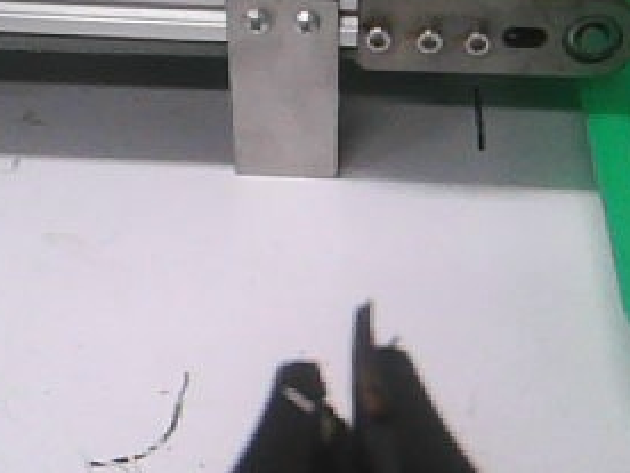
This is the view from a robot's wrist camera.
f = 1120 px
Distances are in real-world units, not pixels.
The segment joining the spot at (489, 231) and the spot at (270, 273) has a length of 0.069 meters.
Between the spot at (46, 108) and the spot at (270, 273), the one lying at greater depth is the spot at (46, 108).
Relative to the camera, the spot at (489, 231) sits at a depth of 0.345 meters.
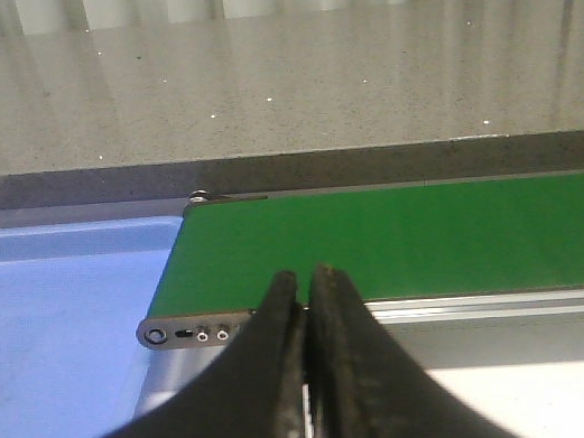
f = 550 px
The segment joining the blue tray seen at (44, 323) and the spot at (344, 2) has a length of 0.835 meters.
Between the spot at (202, 130) and the spot at (370, 227), the one lying at greater depth is the spot at (202, 130).
Relative to the camera, the spot at (465, 85) sits at a depth of 0.641 meters.
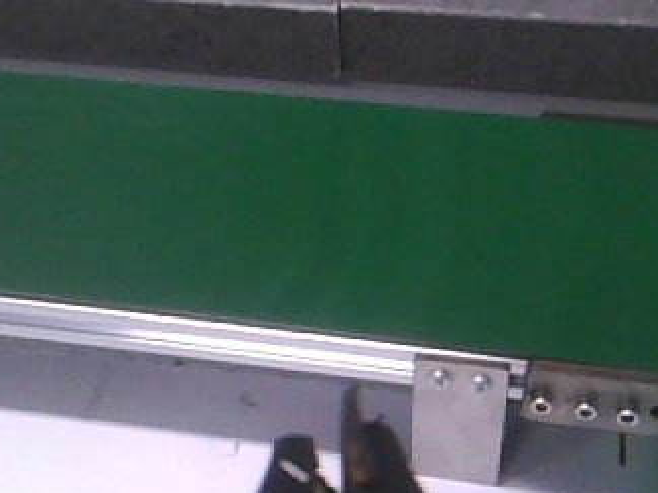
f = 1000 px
The segment joining the spot at (275, 394) and the spot at (31, 222) has a length of 0.125 meters.
Between the spot at (610, 7) and the spot at (395, 193), the one lying at greater depth is the spot at (610, 7).
Relative to the camera, the spot at (464, 126) sits at a depth of 0.450 meters.
